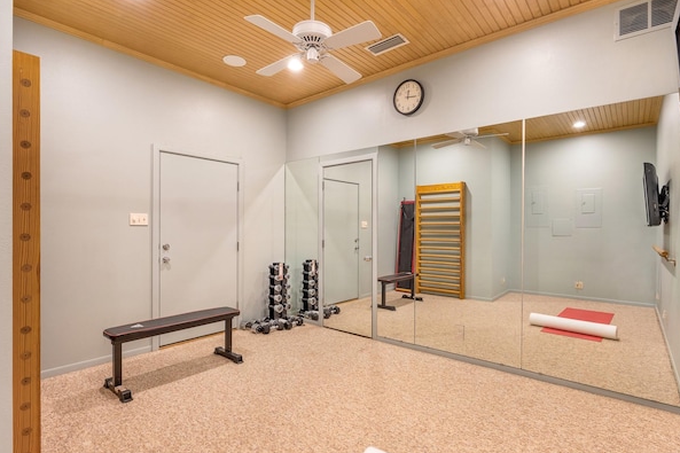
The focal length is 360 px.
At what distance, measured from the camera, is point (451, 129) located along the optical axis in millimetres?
3720

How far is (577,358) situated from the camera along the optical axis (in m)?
2.91

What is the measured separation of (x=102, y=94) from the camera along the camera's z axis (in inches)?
140

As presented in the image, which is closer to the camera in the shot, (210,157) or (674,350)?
(674,350)

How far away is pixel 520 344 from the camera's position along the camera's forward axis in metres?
3.19

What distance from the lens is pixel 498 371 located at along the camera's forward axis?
325 centimetres

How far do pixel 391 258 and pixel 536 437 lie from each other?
7.49ft

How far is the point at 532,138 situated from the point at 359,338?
282 centimetres

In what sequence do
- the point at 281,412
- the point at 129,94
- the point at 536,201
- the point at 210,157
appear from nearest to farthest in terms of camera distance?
the point at 281,412
the point at 536,201
the point at 129,94
the point at 210,157

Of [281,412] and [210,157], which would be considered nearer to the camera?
[281,412]

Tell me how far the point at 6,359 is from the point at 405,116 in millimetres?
3827

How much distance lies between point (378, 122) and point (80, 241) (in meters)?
3.35

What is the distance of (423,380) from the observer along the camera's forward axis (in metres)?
3.05

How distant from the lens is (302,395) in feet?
9.18

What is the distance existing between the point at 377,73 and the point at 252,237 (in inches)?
104

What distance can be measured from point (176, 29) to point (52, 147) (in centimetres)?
154

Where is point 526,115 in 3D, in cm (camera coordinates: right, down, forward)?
(169, -101, 321)

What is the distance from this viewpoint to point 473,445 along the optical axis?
212 centimetres

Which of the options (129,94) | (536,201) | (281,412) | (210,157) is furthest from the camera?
(210,157)

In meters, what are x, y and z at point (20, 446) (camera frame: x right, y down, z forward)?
(-1.65, 1.13, 1.86)

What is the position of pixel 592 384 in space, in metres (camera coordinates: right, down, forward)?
(2.03, 1.27, 2.81)

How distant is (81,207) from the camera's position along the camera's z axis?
3399mm

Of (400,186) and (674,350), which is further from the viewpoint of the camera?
(400,186)
